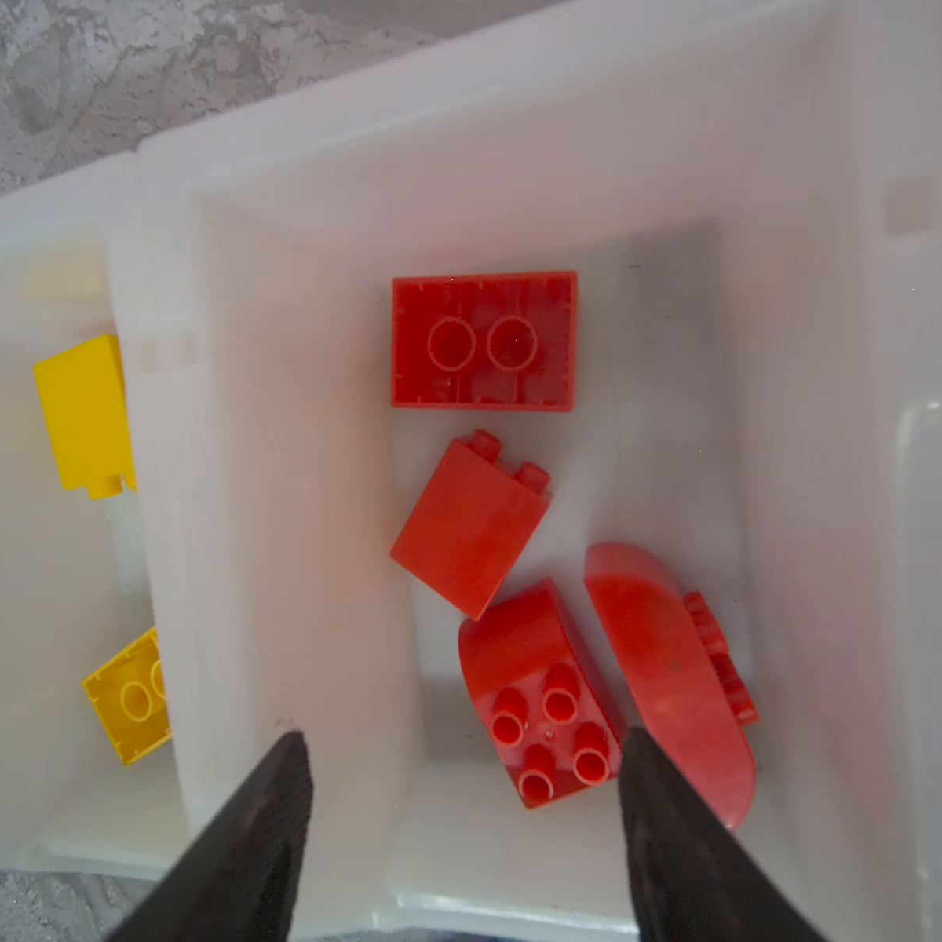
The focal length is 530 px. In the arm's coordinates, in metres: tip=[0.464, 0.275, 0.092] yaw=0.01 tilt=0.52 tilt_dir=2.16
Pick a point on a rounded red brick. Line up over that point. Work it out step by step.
Rounded red brick: at (543, 709)
Where the gripper would land: (513, 647)
Offset right in the image ≈ 0.010 m
Offset up in the image ≈ -0.012 m
Image right, in the arm's axes = (cos(yaw), sin(yaw)) = (cos(0.01), sin(0.01)) = (1.000, 0.010)
Image up, in the arm's axes = (-sin(yaw), cos(yaw)) = (-0.010, 1.000)
Move = offset right * image right + offset up * image up = 0.010 * (1.000, 0.010) + (-0.012) * (-0.010, 1.000) = (0.010, -0.012) m
Goal = tip + move = (0.464, 0.275) + (0.010, -0.012) = (0.474, 0.263) m
Distance to move = sqrt(0.010^2 + (-0.012)^2) = 0.016 m
Lined up before moving (within 0.02 m)? 0.016 < 0.02, so yes
